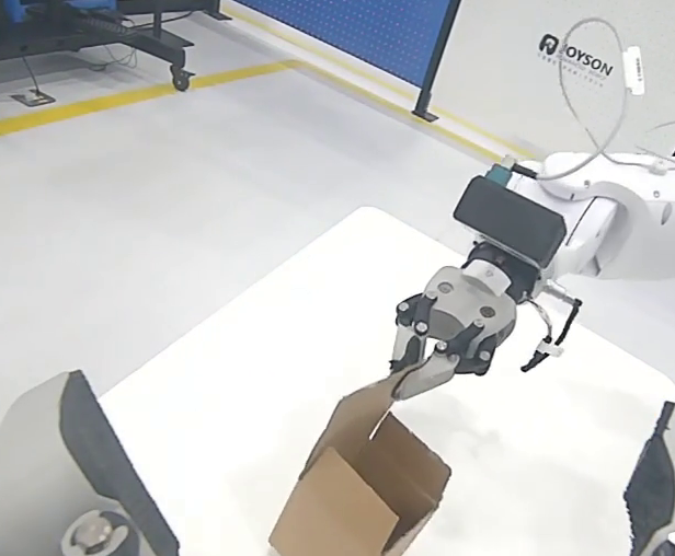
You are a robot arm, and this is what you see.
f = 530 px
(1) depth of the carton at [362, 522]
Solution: 0.32 m or so.
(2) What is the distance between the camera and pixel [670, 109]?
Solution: Close to 2.67 m.
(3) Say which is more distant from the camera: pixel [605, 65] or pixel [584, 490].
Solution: Looks like pixel [605, 65].
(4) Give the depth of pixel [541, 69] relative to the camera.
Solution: Roughly 2.92 m from the viewpoint.
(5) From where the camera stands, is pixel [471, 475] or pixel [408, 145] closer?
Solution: It looks like pixel [471, 475] is nearer.
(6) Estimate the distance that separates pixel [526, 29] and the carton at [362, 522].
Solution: Just about 3.09 m.
